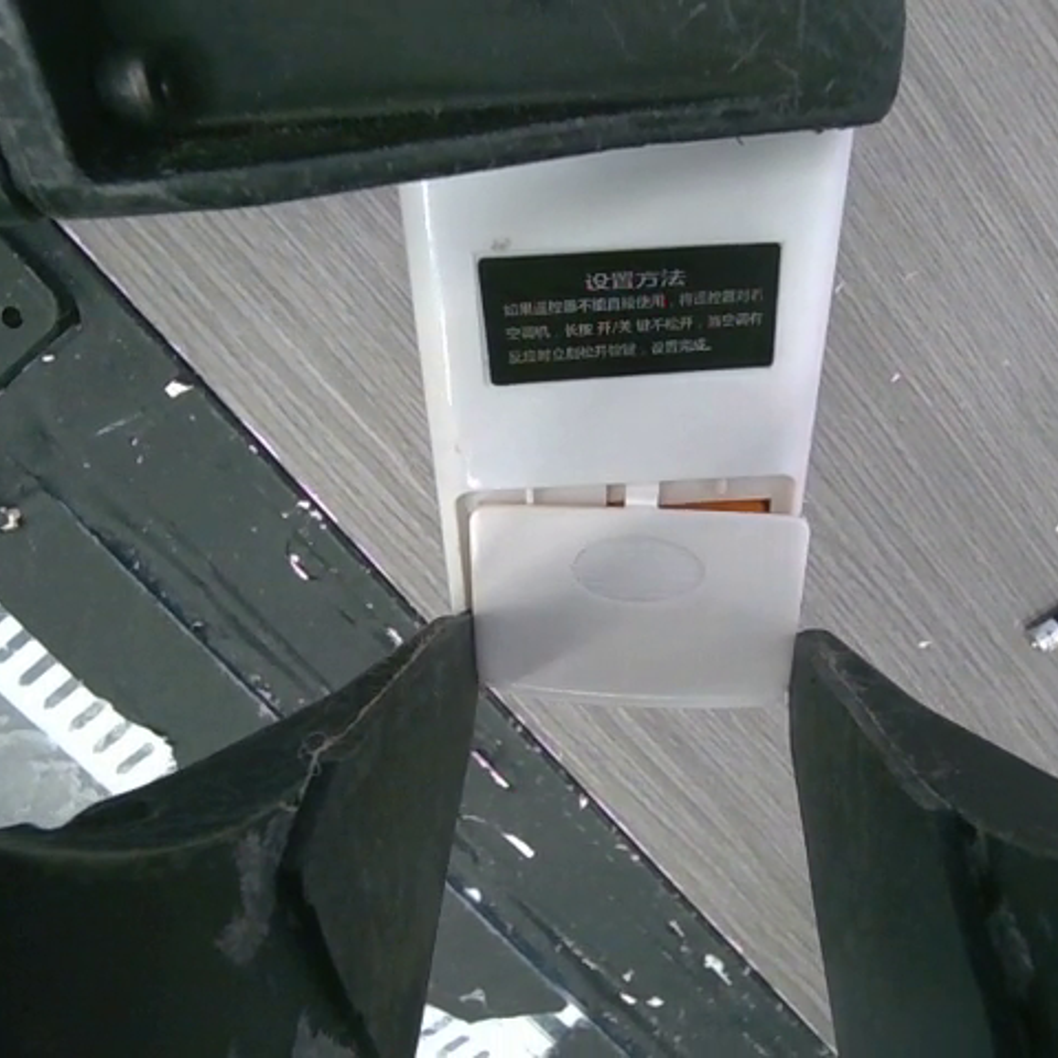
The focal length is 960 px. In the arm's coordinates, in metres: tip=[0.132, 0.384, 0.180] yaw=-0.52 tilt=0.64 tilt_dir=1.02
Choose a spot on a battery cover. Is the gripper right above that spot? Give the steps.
Battery cover: at (633, 596)
Spot straight below the gripper: (627, 639)
Offset right in the image ≈ 0.001 m
Offset up in the image ≈ 0.008 m
Image right, in the arm's axes = (cos(yaw), sin(yaw)) = (cos(-0.52), sin(-0.52)) = (0.868, -0.497)
Image up, in the arm's axes = (-sin(yaw), cos(yaw)) = (0.497, 0.868)
Move = offset right × image right + offset up × image up = 0.001 × (0.868, -0.497) + 0.008 × (0.497, 0.868) = (0.005, 0.006) m
Target = tip + move = (0.132, 0.384) + (0.005, 0.006) = (0.137, 0.390) m
Length of the move = √(0.005² + 0.006²) = 0.008 m
Lined up (within 0.02 m)? 0.008 < 0.02, so yes
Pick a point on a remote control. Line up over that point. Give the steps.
Remote control: at (627, 419)
Spot straight below the gripper: (627, 639)
Offset right in the image ≈ 0.000 m
Offset up in the image ≈ 0.036 m
Image right, in the arm's axes = (cos(yaw), sin(yaw)) = (cos(-0.52), sin(-0.52)) = (0.868, -0.497)
Image up, in the arm's axes = (-sin(yaw), cos(yaw)) = (0.497, 0.868)
Move = offset right × image right + offset up × image up = 0.000 × (0.868, -0.497) + 0.036 × (0.497, 0.868) = (0.018, 0.031) m
Target = tip + move = (0.132, 0.384) + (0.018, 0.031) = (0.150, 0.415) m
Length of the move = √(0.018² + 0.031²) = 0.036 m
Already lined up (within 0.02 m)? 0.036 ≥ 0.02, so no
